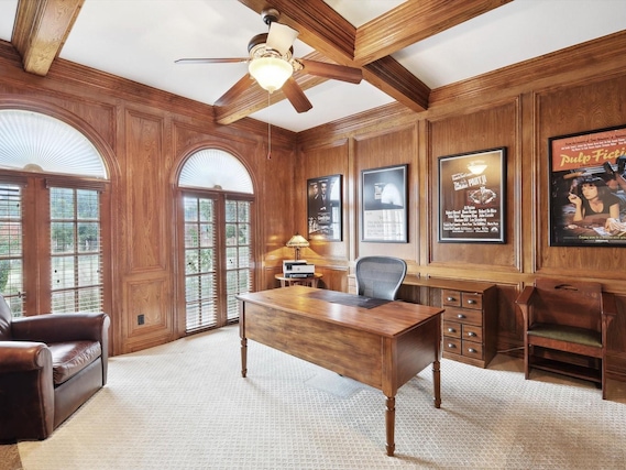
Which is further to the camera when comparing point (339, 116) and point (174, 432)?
point (339, 116)

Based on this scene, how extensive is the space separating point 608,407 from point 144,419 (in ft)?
11.3

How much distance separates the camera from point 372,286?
310cm

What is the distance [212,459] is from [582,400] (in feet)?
9.12

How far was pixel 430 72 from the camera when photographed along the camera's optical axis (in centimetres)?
329

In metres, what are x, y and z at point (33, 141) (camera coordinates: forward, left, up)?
(2.96, 2.67, 0.89)

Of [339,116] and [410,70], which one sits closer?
[410,70]

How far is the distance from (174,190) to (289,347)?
2.54 m

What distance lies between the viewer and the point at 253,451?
6.39 feet

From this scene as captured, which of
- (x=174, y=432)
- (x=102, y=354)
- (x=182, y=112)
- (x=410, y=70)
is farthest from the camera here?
(x=182, y=112)

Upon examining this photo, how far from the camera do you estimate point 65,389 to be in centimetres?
222

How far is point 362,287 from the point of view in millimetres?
3181

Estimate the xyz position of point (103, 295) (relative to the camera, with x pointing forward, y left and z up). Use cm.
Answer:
(338, 227, -65)

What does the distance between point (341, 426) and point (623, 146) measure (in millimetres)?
3257

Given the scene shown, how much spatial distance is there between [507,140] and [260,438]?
3.55 m

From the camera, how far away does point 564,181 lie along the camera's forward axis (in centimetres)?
299

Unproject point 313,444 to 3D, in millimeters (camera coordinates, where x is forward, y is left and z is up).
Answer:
(2016, 2, -1335)

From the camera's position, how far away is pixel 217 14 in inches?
90.6

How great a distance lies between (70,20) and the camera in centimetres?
214

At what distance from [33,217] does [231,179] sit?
2.26 m

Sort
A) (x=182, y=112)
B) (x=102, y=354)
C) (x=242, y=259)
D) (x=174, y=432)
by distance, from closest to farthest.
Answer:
(x=174, y=432)
(x=102, y=354)
(x=182, y=112)
(x=242, y=259)

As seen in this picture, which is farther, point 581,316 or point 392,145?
point 392,145

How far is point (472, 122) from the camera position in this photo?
354 centimetres
